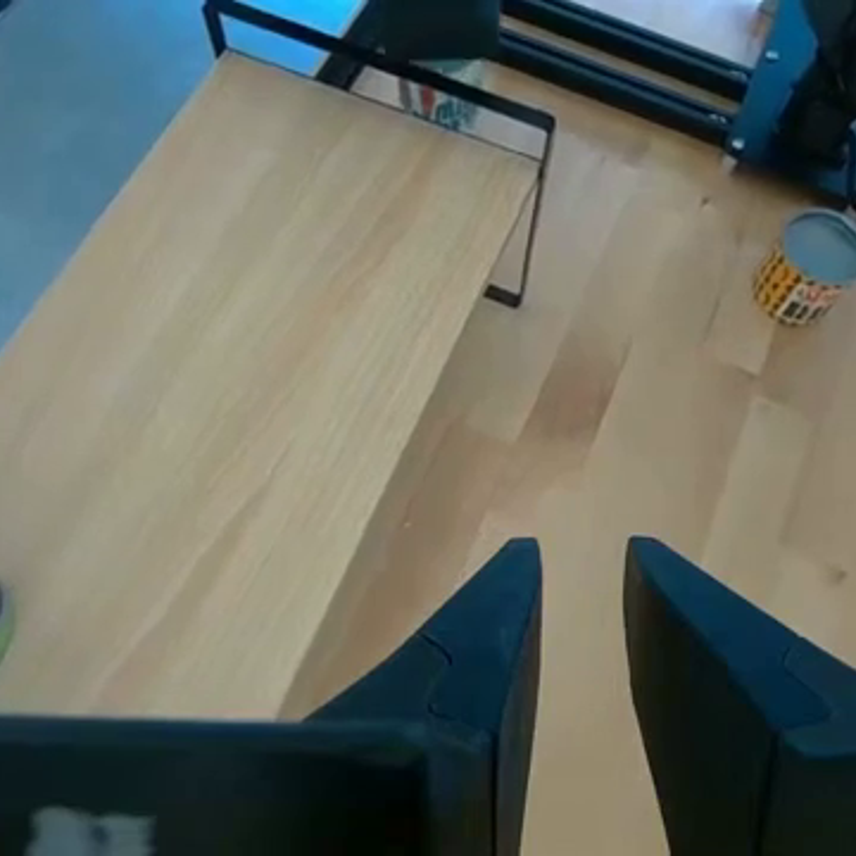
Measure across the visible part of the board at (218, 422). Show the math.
Real size ~ 19.2 cm
Edges: (21, 327), (379, 500)
Apparent size = sqrt((379 - 21)**2 + (500 - 327)**2) = 398 px
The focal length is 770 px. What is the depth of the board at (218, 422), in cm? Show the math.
Depth = focal length * real size / apparent size = 770 * 19.2 / 398 = 37.1 cm
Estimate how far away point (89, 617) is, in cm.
32.0
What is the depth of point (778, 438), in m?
0.543
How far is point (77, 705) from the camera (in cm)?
30.7
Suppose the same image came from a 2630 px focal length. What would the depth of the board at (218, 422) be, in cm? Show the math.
Depth = focal length * real size / apparent size = 2630 * 19.2 / 398 = 126.9 cm
